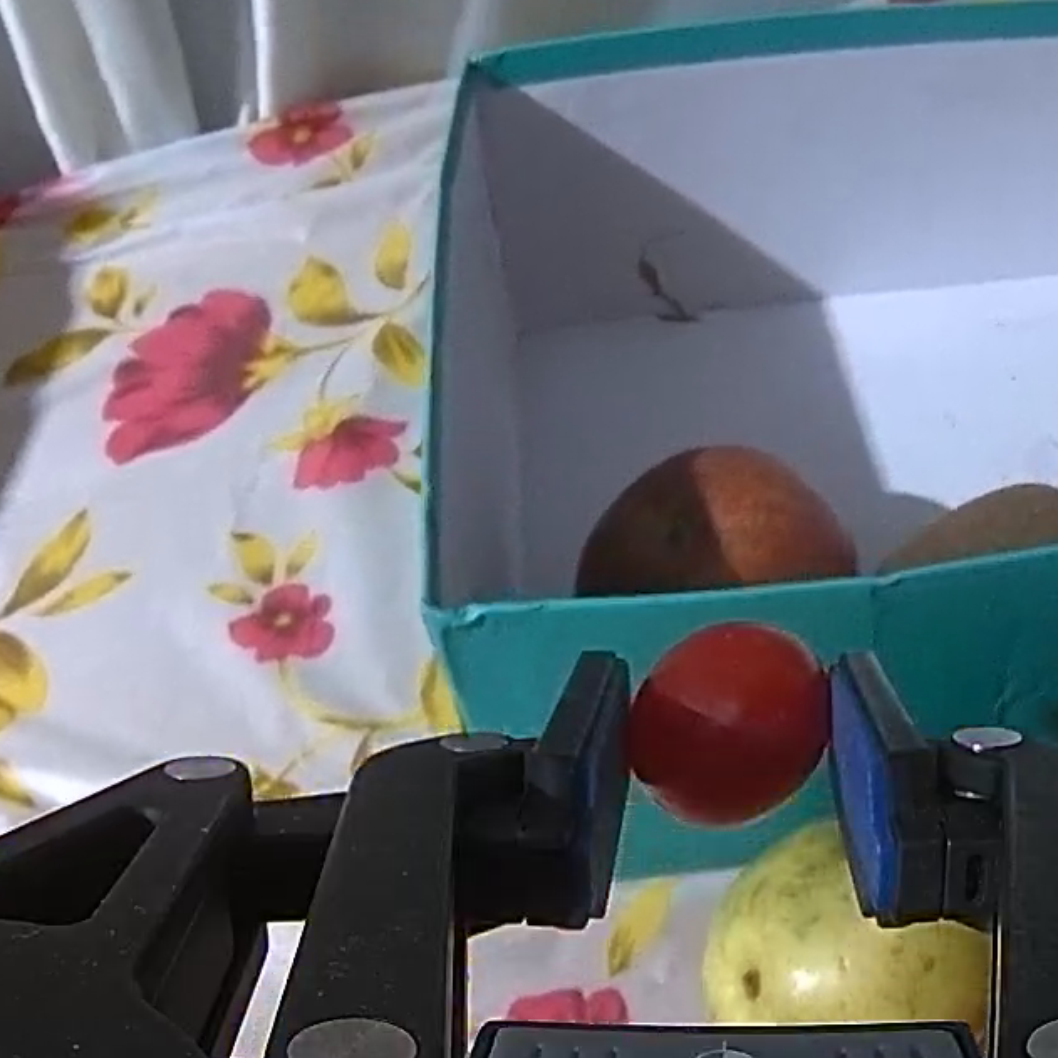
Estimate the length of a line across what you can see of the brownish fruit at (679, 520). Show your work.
Actual span ≈ 5.8 cm
Edges: (593, 529), (829, 506)
Span in the image = √((829 - 593)² + (529 - 506)²) = 237 px
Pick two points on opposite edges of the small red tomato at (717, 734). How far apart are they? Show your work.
Actual span ≈ 2.3 cm
Edges: (657, 795), (804, 648)
Span in the image = √((804 - 657)² + (795 - 648)²) = 208 px
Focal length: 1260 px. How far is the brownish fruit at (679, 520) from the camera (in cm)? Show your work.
Distance = focal length × actual span / span in the image = 1260 × 5.8 / 237 = 30.8 cm
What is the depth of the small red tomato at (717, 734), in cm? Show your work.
Distance = focal length × actual span / span in the image = 1260 × 2.3 / 208 = 13.9 cm
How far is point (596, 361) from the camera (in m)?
0.420
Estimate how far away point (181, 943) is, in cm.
7.2
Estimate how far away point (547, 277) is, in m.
0.418
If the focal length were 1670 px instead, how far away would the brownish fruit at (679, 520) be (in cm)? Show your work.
Distance = focal length × actual span / span in the image = 1670 × 5.8 / 237 = 40.9 cm
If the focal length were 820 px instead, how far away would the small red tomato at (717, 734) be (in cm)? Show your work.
Distance = focal length × actual span / span in the image = 820 × 2.3 / 208 = 9.1 cm
